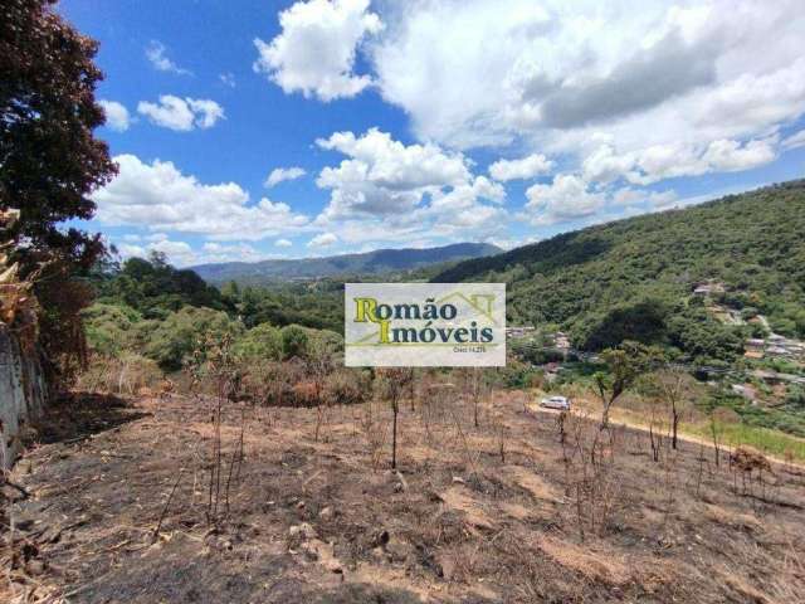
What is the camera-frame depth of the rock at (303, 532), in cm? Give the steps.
Edge pixels: (288, 534), (318, 534)
Real span across the line of sight ≈ 20.4 cm
Span in pixels = 318 - 288 = 30 px
Focal length ≈ 370 px
Distance from the camera = focal length · real span / span in pixels = 370 · 20.4 / 30 = 251.6 cm
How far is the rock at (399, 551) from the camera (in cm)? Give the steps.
Edge pixels: (385, 550), (414, 550)
Real span across the line of sight ≈ 20.1 cm
Span in pixels = 414 - 385 = 29 px
Distance from the camera = focal length · real span / span in pixels = 370 · 20.1 / 29 = 256.4 cm
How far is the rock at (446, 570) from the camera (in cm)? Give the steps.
Edge pixels: (446, 558), (446, 580)
Real span across the line of sight ≈ 14.8 cm
Span in pixels = 580 - 558 = 22 px
Distance from the camera = focal length · real span / span in pixels = 370 · 14.8 / 22 = 248.9 cm
